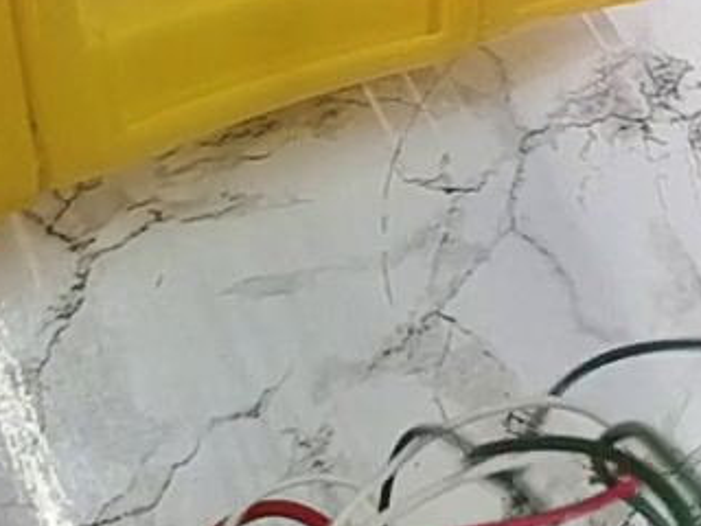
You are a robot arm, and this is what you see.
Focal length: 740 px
Estimate the distance between the camera and the surface at column 132, row 253. In inches, please.

6.3 in.

Is the camera closer to the surface at column 667, row 55 than to the surface at column 524, row 75? Return a boolean.

False

Find the depth of the surface at column 391, row 419. In inches, please.

6.9 in.

what depth is the surface at column 612, row 459 at
In inches, please.

8.0 in.

